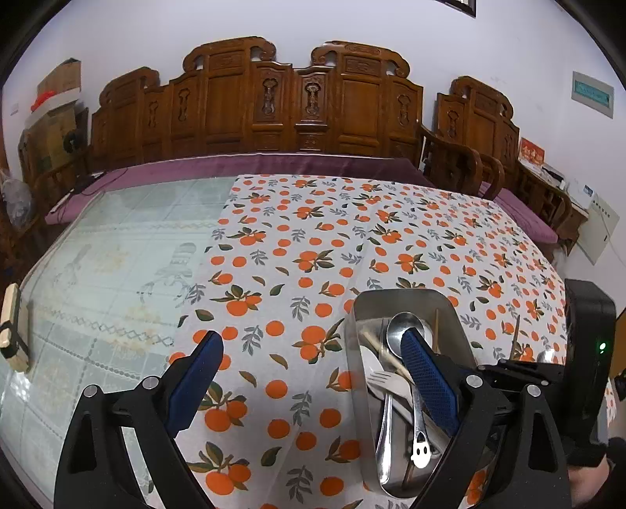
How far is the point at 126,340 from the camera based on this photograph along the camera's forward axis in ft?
0.78

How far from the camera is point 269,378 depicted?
0.23 meters

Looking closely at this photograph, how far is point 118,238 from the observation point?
38.8 centimetres

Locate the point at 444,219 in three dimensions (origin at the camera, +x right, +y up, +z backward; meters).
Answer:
(0.308, 0.109, -0.494)

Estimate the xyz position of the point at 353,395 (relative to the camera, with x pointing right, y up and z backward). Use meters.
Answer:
(0.040, -0.126, -0.210)

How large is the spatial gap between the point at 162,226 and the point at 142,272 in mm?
135

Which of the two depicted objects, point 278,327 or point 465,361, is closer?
point 465,361

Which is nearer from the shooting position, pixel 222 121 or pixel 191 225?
pixel 191 225

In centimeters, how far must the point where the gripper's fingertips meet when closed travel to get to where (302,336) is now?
14.4

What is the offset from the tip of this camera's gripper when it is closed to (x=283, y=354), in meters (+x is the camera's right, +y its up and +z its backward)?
(-0.032, -0.061, -0.119)

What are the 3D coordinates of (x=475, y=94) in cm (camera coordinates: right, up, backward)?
(97.4, 102.7, -90.0)

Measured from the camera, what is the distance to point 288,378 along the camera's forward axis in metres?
0.23

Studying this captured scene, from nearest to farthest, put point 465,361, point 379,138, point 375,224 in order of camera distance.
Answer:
point 465,361
point 375,224
point 379,138

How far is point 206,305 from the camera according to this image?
287 millimetres

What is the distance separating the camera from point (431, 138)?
92.6 centimetres

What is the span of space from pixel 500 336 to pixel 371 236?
27.9 cm

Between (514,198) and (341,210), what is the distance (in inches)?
51.74

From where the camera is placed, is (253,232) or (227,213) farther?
(227,213)

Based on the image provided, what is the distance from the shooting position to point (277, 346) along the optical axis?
255 millimetres

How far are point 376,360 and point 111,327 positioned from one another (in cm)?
35.3

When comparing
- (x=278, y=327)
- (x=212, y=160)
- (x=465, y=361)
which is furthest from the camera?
(x=212, y=160)

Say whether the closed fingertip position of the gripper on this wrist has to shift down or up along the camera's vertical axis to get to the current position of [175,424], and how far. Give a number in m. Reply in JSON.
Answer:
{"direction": "down", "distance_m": 0.018}

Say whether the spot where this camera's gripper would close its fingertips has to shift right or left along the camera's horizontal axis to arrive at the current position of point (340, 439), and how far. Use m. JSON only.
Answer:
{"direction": "right", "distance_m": 0.026}

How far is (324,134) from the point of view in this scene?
1.09 m

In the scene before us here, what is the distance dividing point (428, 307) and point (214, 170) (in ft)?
3.21

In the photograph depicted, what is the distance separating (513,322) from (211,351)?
42.1cm

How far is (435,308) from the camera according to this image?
0.26 metres
